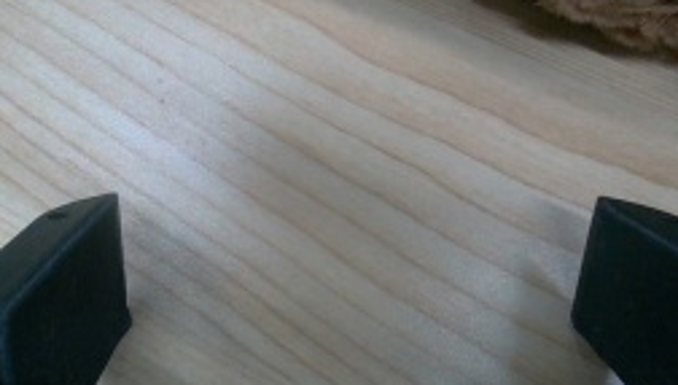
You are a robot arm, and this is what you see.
depth reading for the spot at pixel <197, 30> = 133 mm
depth reading for the spot at pixel <95, 57> = 128 mm
depth reading for the spot at pixel <20, 1> = 134 mm
